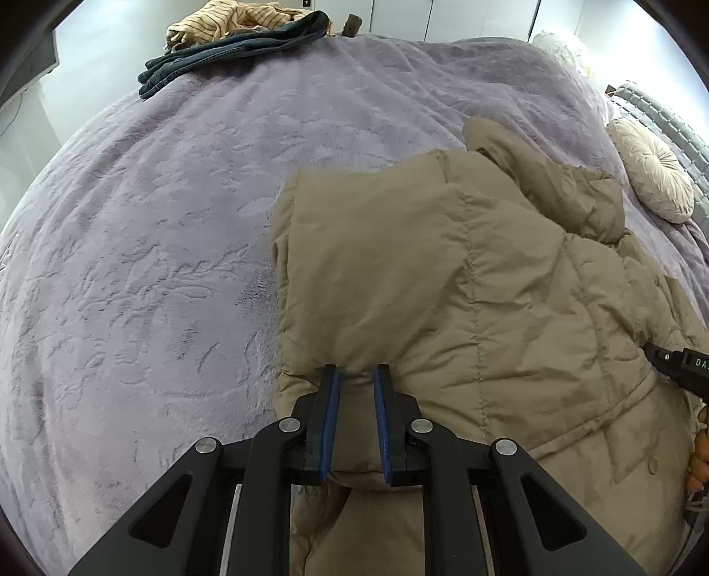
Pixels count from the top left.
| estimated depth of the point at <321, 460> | 6.4 cm |
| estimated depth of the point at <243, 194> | 18.7 cm |
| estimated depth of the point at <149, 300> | 13.5 cm |
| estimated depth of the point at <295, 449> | 6.9 cm |
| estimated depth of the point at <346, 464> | 9.3 cm |
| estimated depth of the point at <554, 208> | 18.9 cm |
